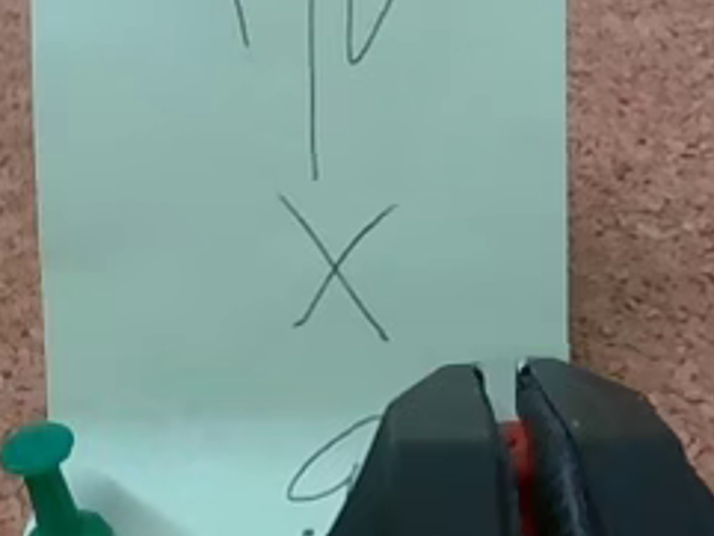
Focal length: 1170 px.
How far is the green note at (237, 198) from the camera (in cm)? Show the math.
Real size ≈ 5.1 cm
Endpoints: (38, 208), (565, 182)
Apparent size = √((565 − 38)² + (208 − 182)²) = 528 px
Distance from the camera = focal length × real size ÷ apparent size = 1170 × 5.1 ÷ 528 = 11.3 cm
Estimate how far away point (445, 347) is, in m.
0.11
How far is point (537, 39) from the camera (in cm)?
10.8
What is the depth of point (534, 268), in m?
0.11
